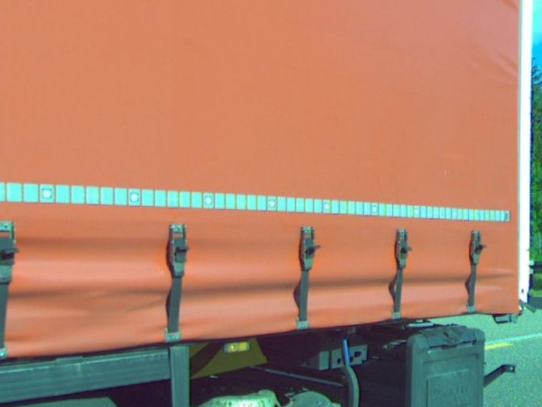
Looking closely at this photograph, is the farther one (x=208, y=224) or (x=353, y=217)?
(x=353, y=217)

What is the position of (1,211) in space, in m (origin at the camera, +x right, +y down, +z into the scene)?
(-0.89, 0.02, 2.56)

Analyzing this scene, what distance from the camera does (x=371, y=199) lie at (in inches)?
131

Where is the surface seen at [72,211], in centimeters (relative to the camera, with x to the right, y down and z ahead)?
(-69, 3, 272)

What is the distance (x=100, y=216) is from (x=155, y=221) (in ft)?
0.87

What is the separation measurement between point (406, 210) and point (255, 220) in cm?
67

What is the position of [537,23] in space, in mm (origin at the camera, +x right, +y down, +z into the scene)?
(1434, -940, 4608)

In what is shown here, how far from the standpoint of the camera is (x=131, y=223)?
10.0 feet

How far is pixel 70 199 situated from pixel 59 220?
0.52m

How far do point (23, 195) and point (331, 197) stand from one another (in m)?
1.33

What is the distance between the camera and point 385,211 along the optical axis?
3.58m

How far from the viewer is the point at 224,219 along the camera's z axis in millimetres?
3390

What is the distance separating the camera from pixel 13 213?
265 cm

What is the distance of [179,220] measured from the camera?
10.5 ft

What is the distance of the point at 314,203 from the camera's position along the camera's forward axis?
311 centimetres

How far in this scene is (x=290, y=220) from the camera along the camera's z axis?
3.60 metres

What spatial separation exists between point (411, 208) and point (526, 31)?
56.3 inches

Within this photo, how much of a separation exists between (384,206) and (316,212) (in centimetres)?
28

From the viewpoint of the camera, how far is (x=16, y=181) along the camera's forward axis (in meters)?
2.25
